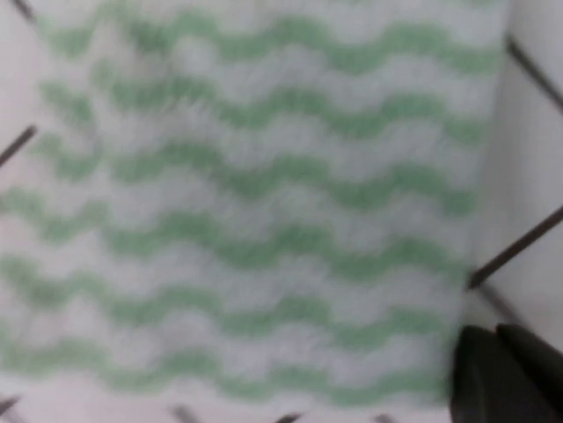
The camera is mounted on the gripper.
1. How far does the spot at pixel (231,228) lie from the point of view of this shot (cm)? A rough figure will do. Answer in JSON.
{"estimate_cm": 13}
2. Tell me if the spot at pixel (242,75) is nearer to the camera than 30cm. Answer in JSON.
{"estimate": true}
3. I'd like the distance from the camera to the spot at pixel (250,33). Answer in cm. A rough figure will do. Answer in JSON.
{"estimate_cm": 12}
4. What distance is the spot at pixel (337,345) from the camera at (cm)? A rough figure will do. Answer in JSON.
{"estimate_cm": 12}
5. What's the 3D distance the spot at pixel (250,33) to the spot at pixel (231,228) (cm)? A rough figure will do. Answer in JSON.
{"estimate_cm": 5}
